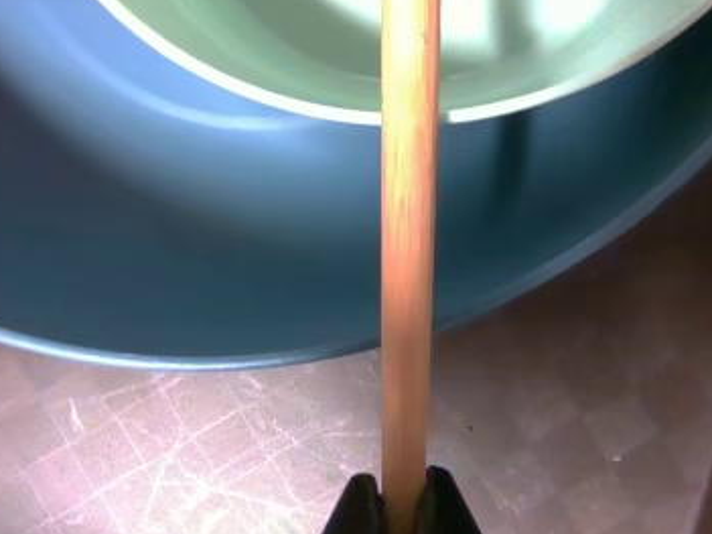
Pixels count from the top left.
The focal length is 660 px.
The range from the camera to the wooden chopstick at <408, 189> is 7.9 centimetres.
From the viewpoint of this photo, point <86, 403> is 14.9 centimetres away.
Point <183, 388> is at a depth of 14.7 centimetres.
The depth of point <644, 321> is 13.6 centimetres.
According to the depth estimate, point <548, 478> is 13.9 centimetres from the camera.
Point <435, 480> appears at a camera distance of 8.6 centimetres.
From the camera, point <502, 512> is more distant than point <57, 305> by 3.7 centimetres.
